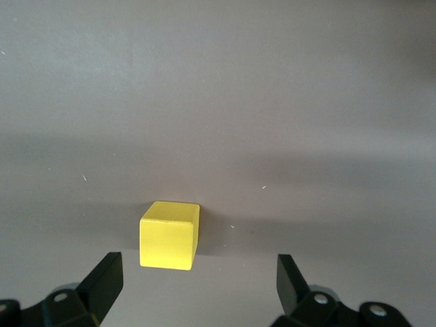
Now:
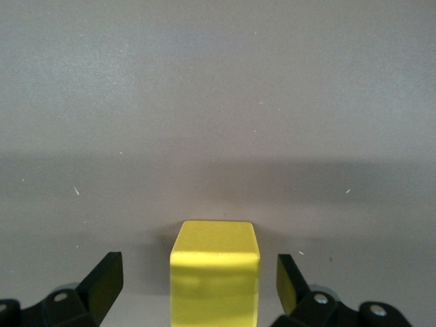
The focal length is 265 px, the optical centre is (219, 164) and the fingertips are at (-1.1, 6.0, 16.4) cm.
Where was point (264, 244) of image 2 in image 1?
[206, 220]
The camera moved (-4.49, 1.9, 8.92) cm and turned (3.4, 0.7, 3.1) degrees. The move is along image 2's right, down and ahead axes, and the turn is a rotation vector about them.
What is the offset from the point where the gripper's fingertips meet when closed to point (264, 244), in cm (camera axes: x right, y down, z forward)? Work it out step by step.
In image 1: (206, 220)
Lens distortion: small
Corrected for the turn = (206, 220) rotated by (-3.4, -0.7, -3.1) degrees = (206, 237)
Disparity in x = 206 − 264 = -58 px
Pixels from centre = 206 − 219 = -13 px
Depth = (focal length × move right − pixels from centre × move ahead) ÷ disparity = (265 × (-4.49) − (-13) × 8.92) ÷ (-58) = (-1189.85 − (-115.96)) ÷ (-58) = -1073.89 ÷ (-58) = 18.5 cm
Right of the camera = (x − centre x) × depth ÷ focal length = (264 − 219) × 18.5 ÷ 265 = 3.1 cm
Down from the camera = (y − centre y) × depth ÷ focal length = (244 − 164) × 18.5 ÷ 265 = 5.6 cm
Offset = (right, down, depth) − fingertips = (3.1, 5.6, 18.5) − (-1.1, 6.0, 16.4) = (4.2, -0.4, 2.1) cm
Is that point where the fingertips would close? no
